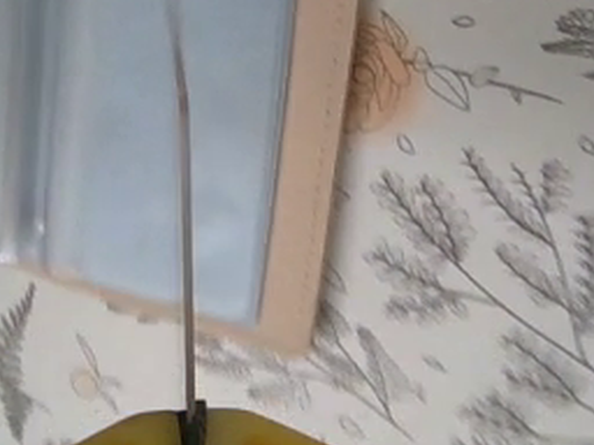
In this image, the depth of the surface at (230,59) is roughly 207 mm.
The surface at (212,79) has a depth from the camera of 210 mm.
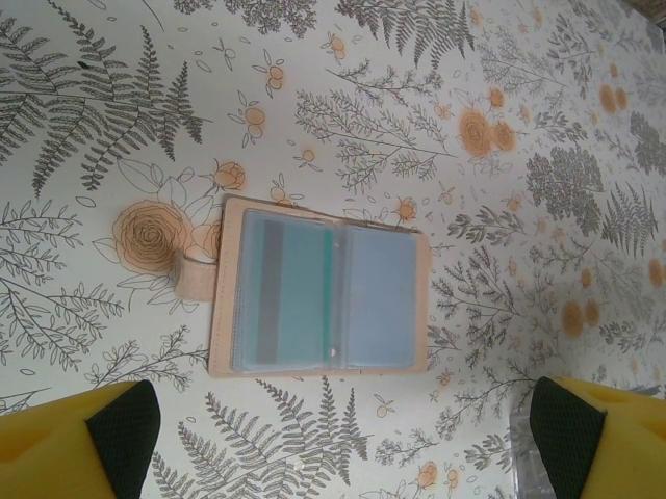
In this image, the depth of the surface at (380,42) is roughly 323 mm.
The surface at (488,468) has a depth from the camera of 331 mm.
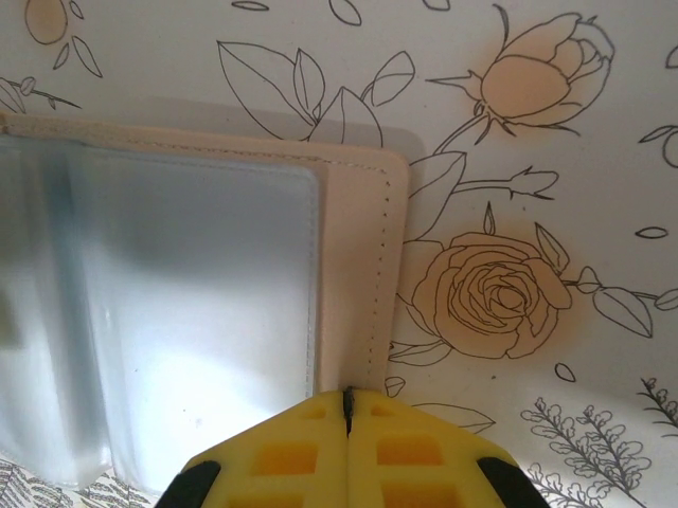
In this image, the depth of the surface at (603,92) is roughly 64 mm.
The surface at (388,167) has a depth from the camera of 78 mm.
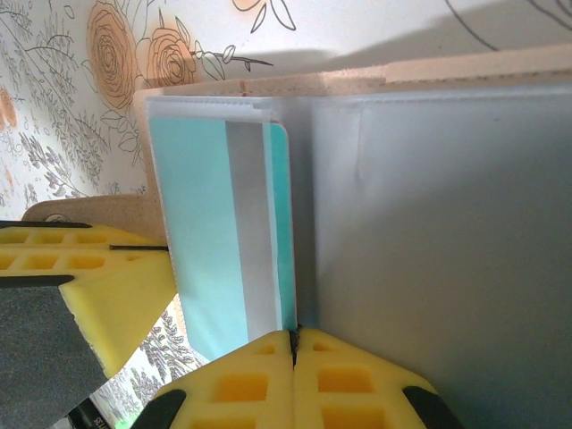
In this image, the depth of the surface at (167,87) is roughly 116 mm.
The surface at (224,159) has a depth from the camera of 87 mm.
